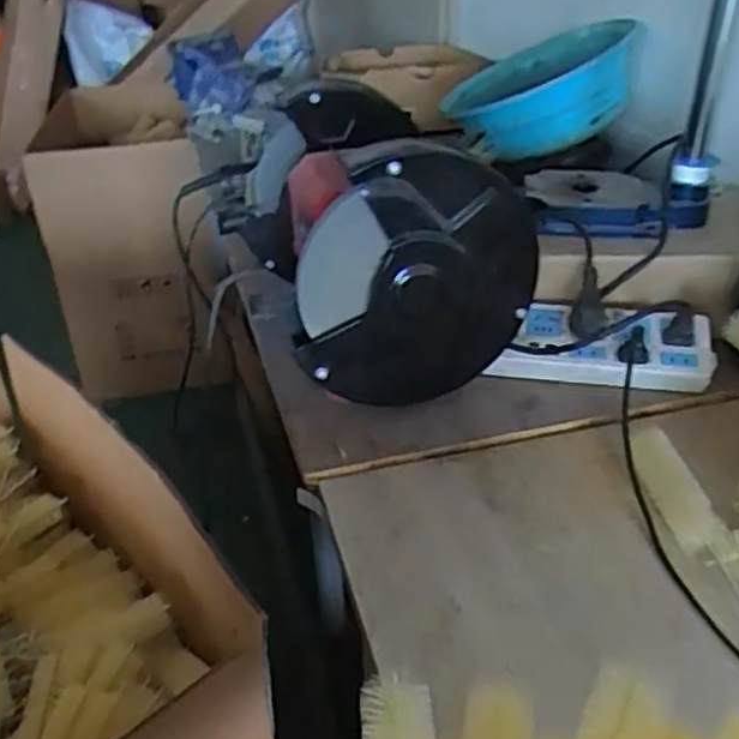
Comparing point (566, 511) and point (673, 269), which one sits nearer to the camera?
point (566, 511)

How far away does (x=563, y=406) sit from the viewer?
745 mm

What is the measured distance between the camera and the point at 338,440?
0.709 meters

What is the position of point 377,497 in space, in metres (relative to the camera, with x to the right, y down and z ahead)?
(0.006, 0.104, 0.654)

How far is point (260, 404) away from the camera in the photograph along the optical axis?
5.495ft

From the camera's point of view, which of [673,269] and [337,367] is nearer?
[337,367]

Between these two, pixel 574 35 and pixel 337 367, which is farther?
pixel 574 35

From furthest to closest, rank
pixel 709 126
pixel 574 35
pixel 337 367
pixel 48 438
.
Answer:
pixel 574 35, pixel 48 438, pixel 709 126, pixel 337 367

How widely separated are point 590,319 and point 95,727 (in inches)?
22.24

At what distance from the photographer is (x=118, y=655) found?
700 millimetres

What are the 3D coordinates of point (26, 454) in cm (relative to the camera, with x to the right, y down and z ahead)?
(-44.1, 10.9, 103.5)

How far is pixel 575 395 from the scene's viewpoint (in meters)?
0.760

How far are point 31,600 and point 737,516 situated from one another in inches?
28.23

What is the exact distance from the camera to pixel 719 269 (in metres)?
0.801

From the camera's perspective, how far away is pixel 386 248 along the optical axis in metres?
0.639

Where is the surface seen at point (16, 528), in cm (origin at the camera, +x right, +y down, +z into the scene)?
(-40.7, 18.3, 92.6)

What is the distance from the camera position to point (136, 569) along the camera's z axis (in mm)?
895

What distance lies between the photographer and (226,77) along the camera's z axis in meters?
1.577

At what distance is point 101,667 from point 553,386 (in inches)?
18.75

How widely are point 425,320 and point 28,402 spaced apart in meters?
0.558

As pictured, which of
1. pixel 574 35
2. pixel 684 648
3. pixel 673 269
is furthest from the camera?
pixel 574 35

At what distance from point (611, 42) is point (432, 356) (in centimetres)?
71.6

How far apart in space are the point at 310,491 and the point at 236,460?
1101mm
